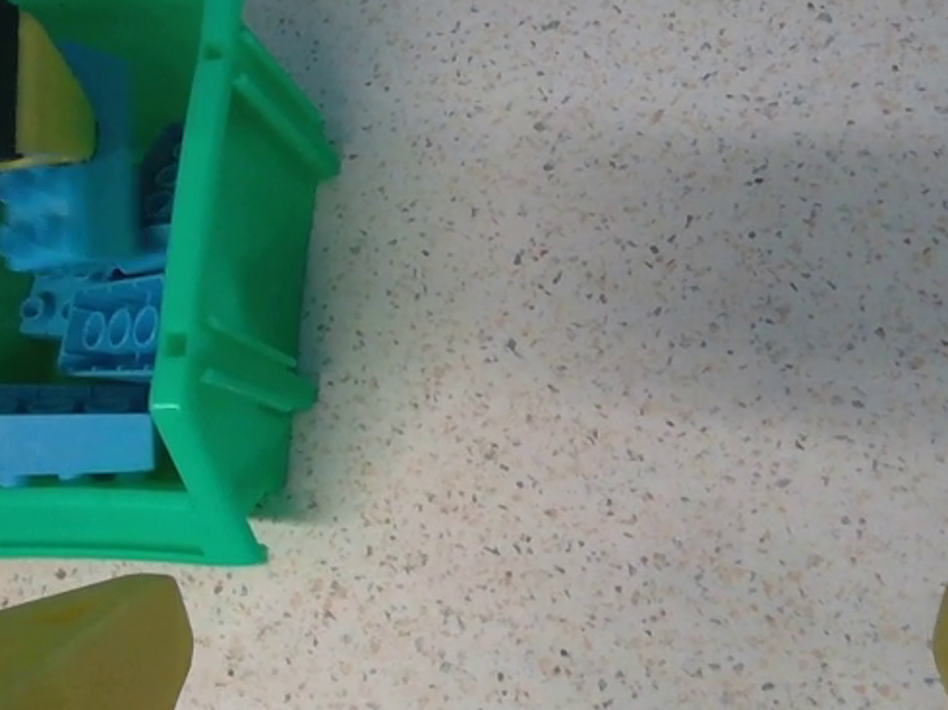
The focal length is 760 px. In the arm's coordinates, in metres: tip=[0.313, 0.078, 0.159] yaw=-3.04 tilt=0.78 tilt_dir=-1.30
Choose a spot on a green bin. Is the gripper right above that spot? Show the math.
Green bin: at (229, 389)
Going straight down, the gripper lands at: (638, 588)
Offset right in the image ≈ -0.109 m
Offset up in the image ≈ 0.054 m
Image right, in the arm's axes = (cos(yaw), sin(yaw)) = (cos(-3.04), sin(-3.04)) = (-0.995, -0.101)
Image up, in the arm's axes = (-sin(yaw), cos(yaw)) = (0.101, -0.995)
Move = offset right × image right + offset up × image up = -0.109 × (-0.995, -0.101) + 0.054 × (0.101, -0.995) = (0.114, -0.043) m
New position = tip + move = (0.313, 0.078) + (0.114, -0.043) = (0.427, 0.035) m
Distance to move = √(0.114² + (-0.043)²) = 0.122 m
Lined up (within 0.02 m)? 0.122 ≥ 0.02, so no
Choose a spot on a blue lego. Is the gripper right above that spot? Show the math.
Blue lego: at (10, 434)
Going straight down, the gripper lands at: (638, 588)
Offset right in the image ≈ -0.179 m
Offset up in the image ≈ 0.044 m
Image right, in the arm's axes = (cos(yaw), sin(yaw)) = (cos(-3.04), sin(-3.04)) = (-0.995, -0.101)
Image up, in the arm's axes = (-sin(yaw), cos(yaw)) = (0.101, -0.995)
Move = offset right × image right + offset up × image up = -0.179 × (-0.995, -0.101) + 0.044 × (0.101, -0.995) = (0.183, -0.026) m
New position = tip + move = (0.313, 0.078) + (0.183, -0.026) = (0.496, 0.052) m
Distance to move = √(0.183² + (-0.026)²) = 0.185 m
Lined up (within 0.02 m)? 0.185 ≥ 0.02, so no
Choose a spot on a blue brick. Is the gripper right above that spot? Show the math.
Blue brick: at (70, 215)
Going straight down, the gripper lands at: (638, 588)
Offset right in the image ≈ -0.155 m
Offset up in the image ≈ 0.104 m
Image right, in the arm's axes = (cos(yaw), sin(yaw)) = (cos(-3.04), sin(-3.04)) = (-0.995, -0.101)
Image up, in the arm's axes = (-sin(yaw), cos(yaw)) = (0.101, -0.995)
Move = offset right × image right + offset up × image up = -0.155 × (-0.995, -0.101) + 0.104 × (0.101, -0.995) = (0.165, -0.088) m
New position = tip + move = (0.313, 0.078) + (0.165, -0.088) = (0.478, -0.010) m
Distance to move = √(0.165² + (-0.088)²) = 0.187 m
Lined up (within 0.02 m)? 0.187 ≥ 0.02, so no
